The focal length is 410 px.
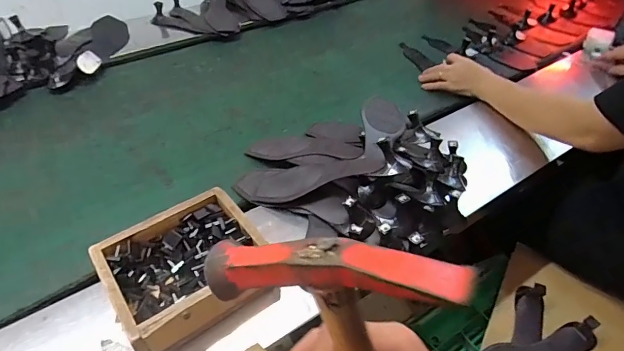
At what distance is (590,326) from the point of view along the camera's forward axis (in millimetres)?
691

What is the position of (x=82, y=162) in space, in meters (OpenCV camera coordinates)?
(-0.399, -0.022, 0.704)

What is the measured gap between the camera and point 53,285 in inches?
21.63

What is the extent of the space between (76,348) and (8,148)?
0.470 metres

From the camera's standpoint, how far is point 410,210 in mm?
570

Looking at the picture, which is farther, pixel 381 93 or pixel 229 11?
pixel 229 11

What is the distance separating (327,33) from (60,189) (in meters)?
0.733

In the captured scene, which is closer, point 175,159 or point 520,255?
point 175,159

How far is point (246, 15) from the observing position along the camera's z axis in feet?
3.607

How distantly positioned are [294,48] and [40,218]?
0.655m

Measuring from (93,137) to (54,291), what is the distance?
0.311m

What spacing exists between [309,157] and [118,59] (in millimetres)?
561

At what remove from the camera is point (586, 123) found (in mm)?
624

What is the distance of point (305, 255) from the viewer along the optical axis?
213mm

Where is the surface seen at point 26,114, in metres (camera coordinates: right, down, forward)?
(-0.567, -0.121, 0.806)

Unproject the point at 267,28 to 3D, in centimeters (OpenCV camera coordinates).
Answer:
(-11.7, -38.6, 106.4)

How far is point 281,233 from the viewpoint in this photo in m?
0.591

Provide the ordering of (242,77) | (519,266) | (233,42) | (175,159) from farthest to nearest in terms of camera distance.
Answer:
(233,42)
(242,77)
(519,266)
(175,159)

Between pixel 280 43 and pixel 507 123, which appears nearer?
pixel 507 123

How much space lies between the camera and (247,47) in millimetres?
987

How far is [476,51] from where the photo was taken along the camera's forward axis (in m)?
1.014

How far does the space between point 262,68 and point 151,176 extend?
1.236 ft

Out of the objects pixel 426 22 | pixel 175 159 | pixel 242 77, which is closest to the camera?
pixel 175 159
